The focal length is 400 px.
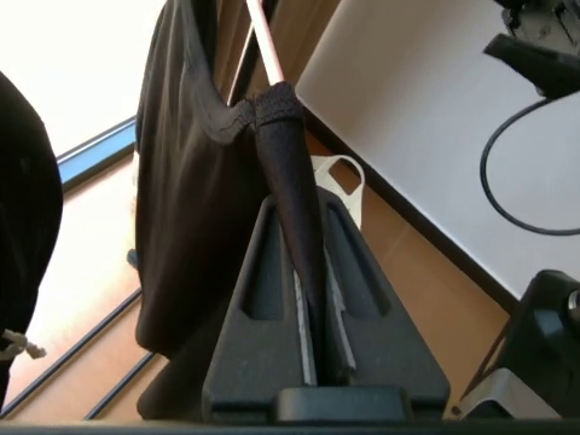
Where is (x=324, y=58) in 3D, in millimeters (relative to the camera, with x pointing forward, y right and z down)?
(1612, 139, -651)

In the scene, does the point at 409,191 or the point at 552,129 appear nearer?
the point at 552,129

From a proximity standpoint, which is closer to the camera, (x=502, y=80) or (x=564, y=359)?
(x=564, y=359)

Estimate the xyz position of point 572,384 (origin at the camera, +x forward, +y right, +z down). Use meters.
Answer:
(0.526, 0.370, 0.220)

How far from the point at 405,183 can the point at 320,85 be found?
555 mm

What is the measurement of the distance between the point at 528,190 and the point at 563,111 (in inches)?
11.56

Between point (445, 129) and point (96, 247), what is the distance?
1.295 meters

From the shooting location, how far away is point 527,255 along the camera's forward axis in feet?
5.061

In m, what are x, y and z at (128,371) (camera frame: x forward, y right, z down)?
(1.118, -0.472, 0.451)

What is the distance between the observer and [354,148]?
177.2 cm

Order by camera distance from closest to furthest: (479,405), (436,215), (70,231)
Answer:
(479,405) → (70,231) → (436,215)

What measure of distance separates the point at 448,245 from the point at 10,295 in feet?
5.574

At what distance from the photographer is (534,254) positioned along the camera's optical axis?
1.519m

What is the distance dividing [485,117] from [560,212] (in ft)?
1.361

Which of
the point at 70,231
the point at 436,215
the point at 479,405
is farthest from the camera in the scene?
the point at 436,215

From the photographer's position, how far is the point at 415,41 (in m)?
1.369

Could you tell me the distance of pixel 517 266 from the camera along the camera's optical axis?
1595 mm

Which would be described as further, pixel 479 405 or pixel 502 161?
pixel 502 161

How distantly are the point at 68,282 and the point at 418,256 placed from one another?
1353 millimetres

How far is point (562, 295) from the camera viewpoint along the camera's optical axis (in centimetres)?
59.0

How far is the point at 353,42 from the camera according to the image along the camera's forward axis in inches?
59.33

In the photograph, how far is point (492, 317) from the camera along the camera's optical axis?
1.685 meters

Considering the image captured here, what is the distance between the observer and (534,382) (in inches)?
20.16
